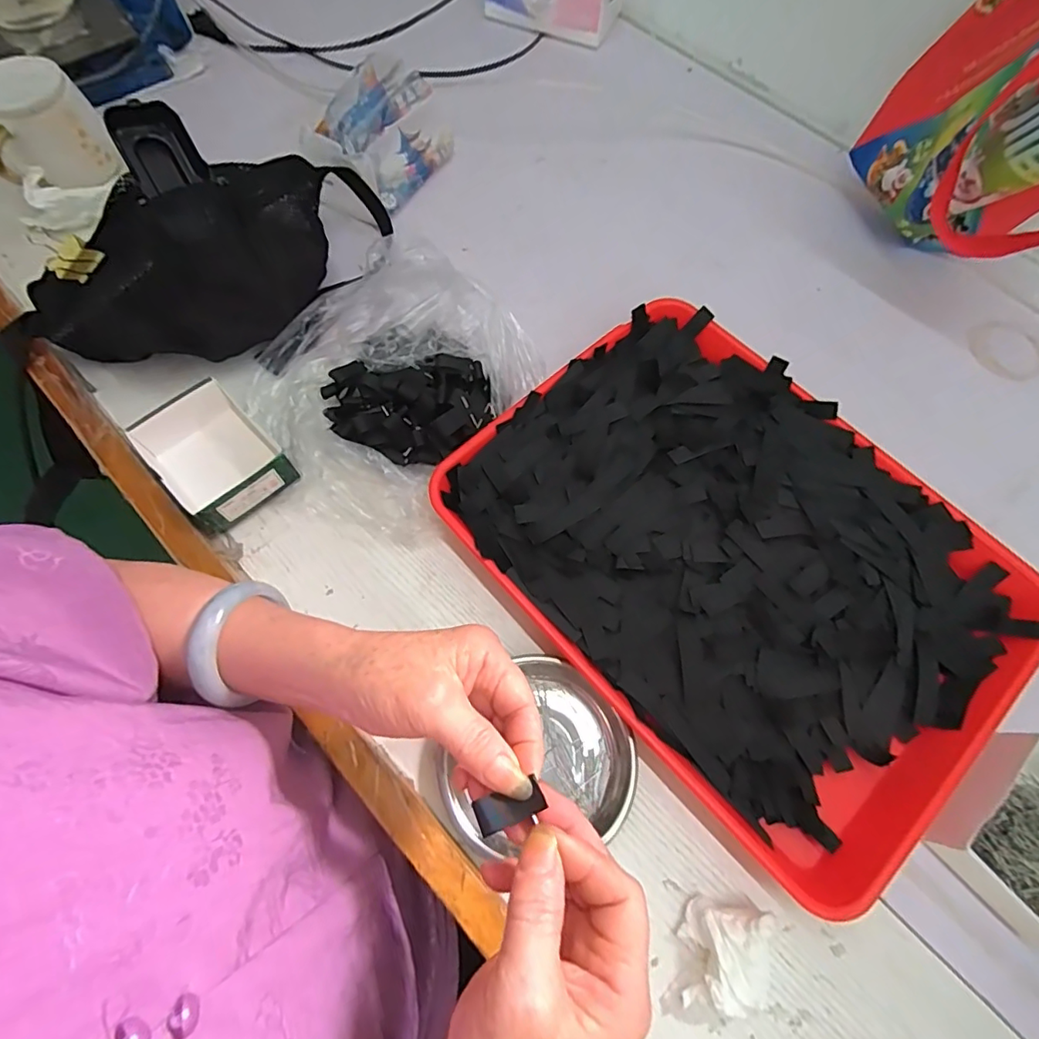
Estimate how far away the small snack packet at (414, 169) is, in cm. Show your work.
Edge pixels: (449, 134), (382, 203)
True size ≈ 10.1 cm
Apparent size = √((449 − 382)² + (203 − 134)²) = 96 px
Focal length ≈ 530 px
Distance from the camera = focal length × true size / apparent size = 530 × 10.1 / 96 = 55.8 cm
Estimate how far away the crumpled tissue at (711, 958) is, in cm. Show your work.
Edge pixels: (708, 896), (708, 1023)
True size ≈ 7.8 cm
Apparent size = 1023 − 896 = 127 px
Distance from the camera = focal length × true size / apparent size = 530 × 7.8 / 127 = 32.6 cm
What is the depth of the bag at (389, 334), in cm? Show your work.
Edge pixels: (486, 290), (306, 509)
True size ≈ 24.2 cm
Apparent size = √((486 − 306)² + (509 − 290)²) = 283 px
Distance from the camera = focal length × true size / apparent size = 530 × 24.2 / 283 = 45.3 cm
